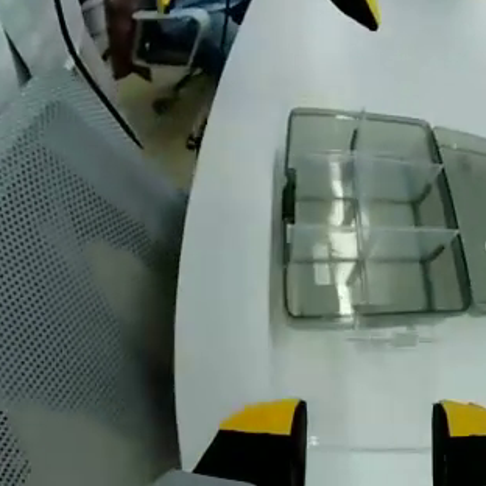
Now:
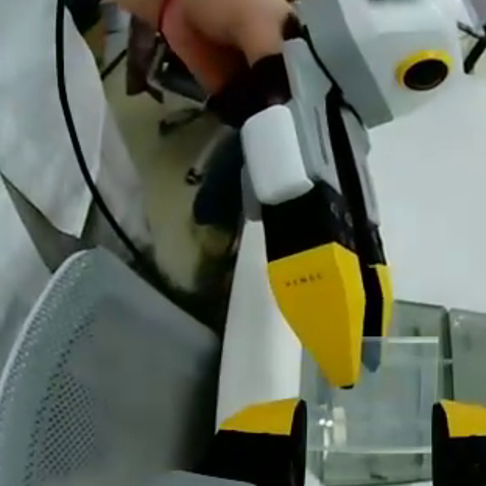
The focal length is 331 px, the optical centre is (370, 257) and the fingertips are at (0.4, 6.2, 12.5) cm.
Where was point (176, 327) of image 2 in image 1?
[136, 166]
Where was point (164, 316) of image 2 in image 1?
[124, 152]
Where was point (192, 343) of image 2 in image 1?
[155, 192]
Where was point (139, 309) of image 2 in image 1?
[98, 131]
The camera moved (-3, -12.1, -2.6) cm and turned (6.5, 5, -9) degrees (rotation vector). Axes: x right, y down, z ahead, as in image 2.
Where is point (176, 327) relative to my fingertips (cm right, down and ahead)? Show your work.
Same point in image 1: (136, 166)
Lens distortion: too large to triangulate
Depth ≈ 20.1 cm
Right of the camera ≈ -13.7 cm
Down from the camera ≈ 5.0 cm
Offset = (right, down, depth) - fingertips = (-13.7, 5.0, 20.1) - (0.4, 6.2, 12.5) = (-14.1, -1.2, 7.6) cm
Would the fingertips close on that exact spot? no
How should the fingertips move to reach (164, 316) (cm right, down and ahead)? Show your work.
Same point in image 1: (124, 152)
Lens distortion: too large to triangulate
Depth ≈ 18.4 cm
Right of the camera ≈ -13.5 cm
Down from the camera ≈ 3.9 cm
Offset = (right, down, depth) - fingertips = (-13.5, 3.9, 18.4) - (0.4, 6.2, 12.5) = (-13.9, -2.3, 5.9) cm
Would the fingertips close on that exact spot? no
